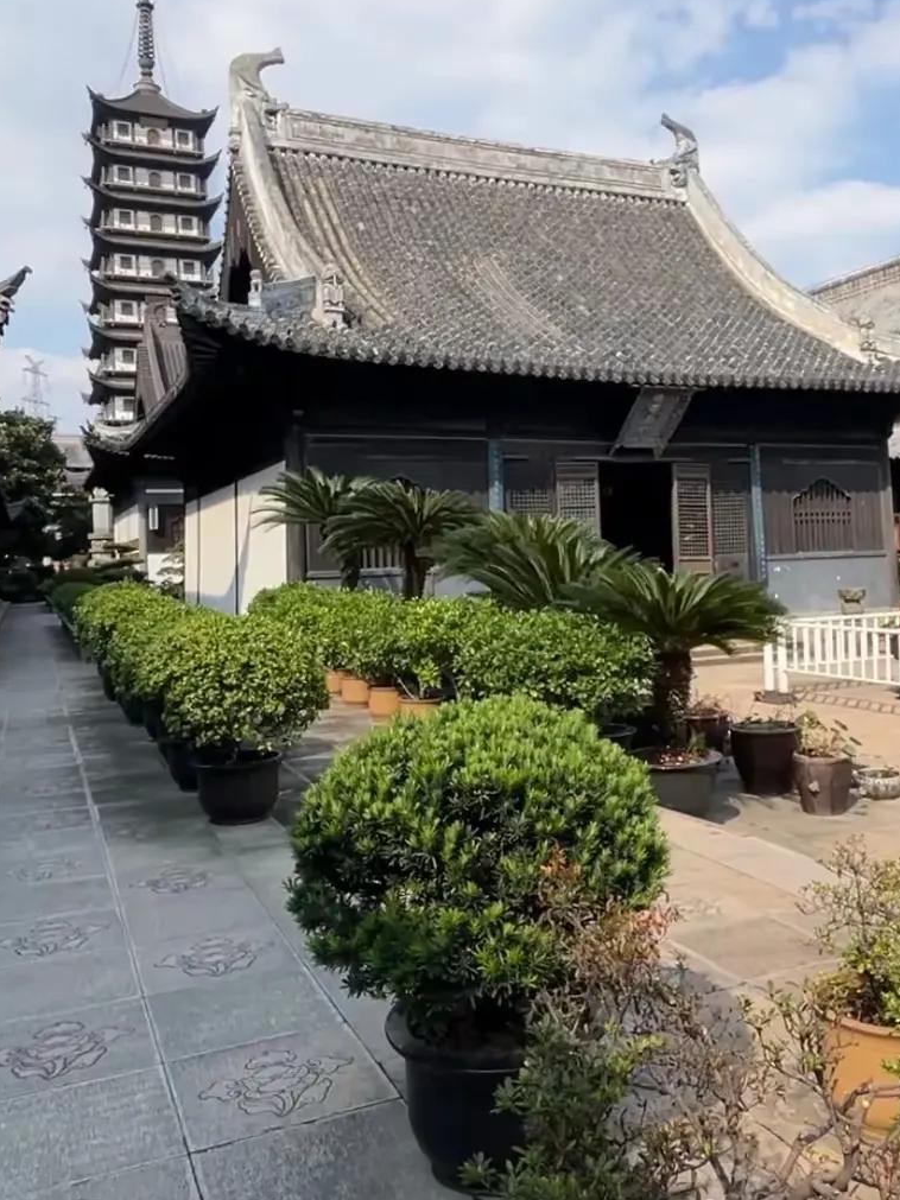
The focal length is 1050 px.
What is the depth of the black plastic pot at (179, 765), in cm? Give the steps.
Edges: (168, 738), (192, 793)
Actual size ≈ 39.9 cm
Size in pixels = √((192 − 168)² + (793 − 738)²) = 60 px
Distance from the camera = focal length × actual size ÷ size in pixels = 1050 × 39.9 ÷ 60 = 698.2 cm
